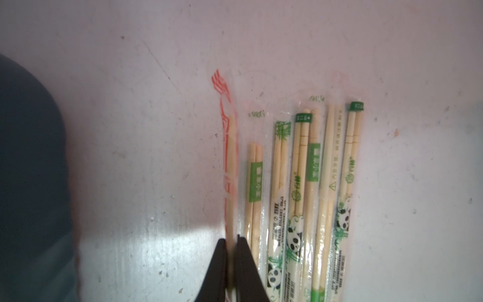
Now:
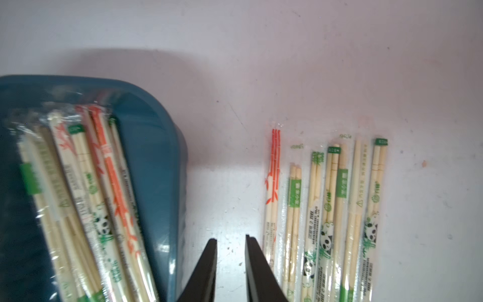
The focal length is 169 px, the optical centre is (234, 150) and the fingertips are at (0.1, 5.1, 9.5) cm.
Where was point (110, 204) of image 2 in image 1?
out of view
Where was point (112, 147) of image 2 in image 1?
out of view
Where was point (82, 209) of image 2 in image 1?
out of view
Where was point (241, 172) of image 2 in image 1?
[174, 157]
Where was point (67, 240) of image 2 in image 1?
out of view
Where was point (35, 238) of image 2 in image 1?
out of view
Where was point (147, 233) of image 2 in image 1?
out of view
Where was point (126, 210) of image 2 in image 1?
out of view
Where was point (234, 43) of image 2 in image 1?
out of view
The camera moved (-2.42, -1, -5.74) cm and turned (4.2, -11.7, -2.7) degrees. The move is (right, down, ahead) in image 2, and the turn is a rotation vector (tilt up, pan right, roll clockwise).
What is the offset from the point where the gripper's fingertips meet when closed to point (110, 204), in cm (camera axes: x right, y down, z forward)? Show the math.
In image 1: out of view, so can't triangulate
Estimated depth ≈ 15.8 cm
Right of the camera ≈ -11.5 cm
Down from the camera ≈ 4.7 cm
From the fingertips = (right, down, depth) - fingertips = (-11.5, 4.7, 15.8) - (0.1, 5.1, 9.5) = (-11.6, -0.4, 6.3) cm
If I closed now, would that point be between the fingertips? no
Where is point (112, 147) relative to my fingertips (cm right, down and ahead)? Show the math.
In image 1: out of view, so can't triangulate
Estimated depth ≈ 15.9 cm
Right of the camera = (x - centre x) * depth / focal length = (112 - 234) * 15.9 / 169 = -11.5 cm
Down from the camera = (y - centre y) * depth / focal length = (147 - 150) * 15.9 / 169 = -0.3 cm
From the fingertips = (right, down, depth) - fingertips = (-11.5, -0.3, 15.9) - (0.1, 5.1, 9.5) = (-11.6, -5.4, 6.4) cm
If I closed now, would that point be between the fingertips? no
